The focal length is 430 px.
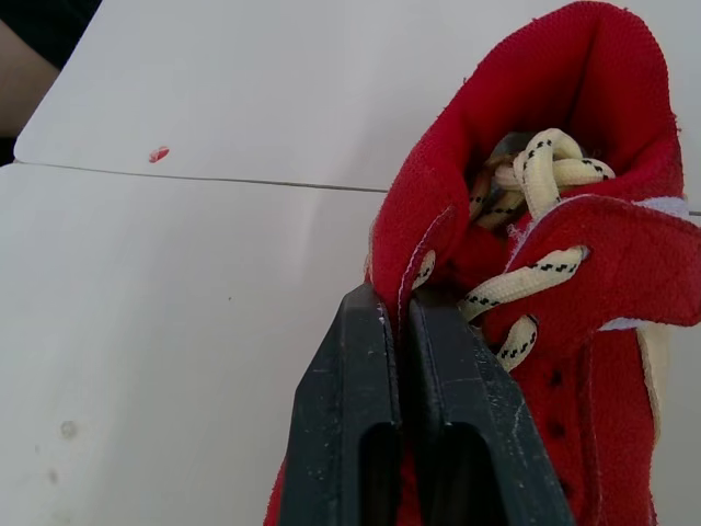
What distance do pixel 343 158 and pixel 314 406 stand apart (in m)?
0.11

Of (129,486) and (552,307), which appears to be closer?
(552,307)

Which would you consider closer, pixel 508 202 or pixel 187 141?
pixel 508 202

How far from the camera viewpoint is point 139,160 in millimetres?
167

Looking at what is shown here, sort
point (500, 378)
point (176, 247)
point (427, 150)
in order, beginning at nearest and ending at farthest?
point (500, 378) → point (427, 150) → point (176, 247)

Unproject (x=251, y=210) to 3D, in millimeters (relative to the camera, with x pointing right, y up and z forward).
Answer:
(-35, 18, 149)

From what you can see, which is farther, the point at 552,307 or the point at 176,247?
the point at 176,247

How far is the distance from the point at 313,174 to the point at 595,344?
0.10 meters

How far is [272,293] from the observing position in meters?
0.13

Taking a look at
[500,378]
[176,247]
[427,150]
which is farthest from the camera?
[176,247]

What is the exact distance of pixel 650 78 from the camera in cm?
9.2

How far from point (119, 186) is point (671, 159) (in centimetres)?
17.2

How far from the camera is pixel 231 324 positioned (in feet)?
0.43

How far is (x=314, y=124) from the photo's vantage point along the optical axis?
0.529 feet

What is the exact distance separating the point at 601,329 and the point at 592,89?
0.179 feet

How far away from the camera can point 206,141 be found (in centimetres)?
16.6

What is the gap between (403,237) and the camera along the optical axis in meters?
0.08

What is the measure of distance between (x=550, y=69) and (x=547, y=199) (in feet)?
0.10

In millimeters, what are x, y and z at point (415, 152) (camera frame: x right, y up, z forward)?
(13, 23, 92)

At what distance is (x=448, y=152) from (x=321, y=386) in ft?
0.18

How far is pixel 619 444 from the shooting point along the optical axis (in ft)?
0.28

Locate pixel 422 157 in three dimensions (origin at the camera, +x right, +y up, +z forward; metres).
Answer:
(0.014, 0.022, 0.090)

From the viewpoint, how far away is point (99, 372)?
5.19 inches
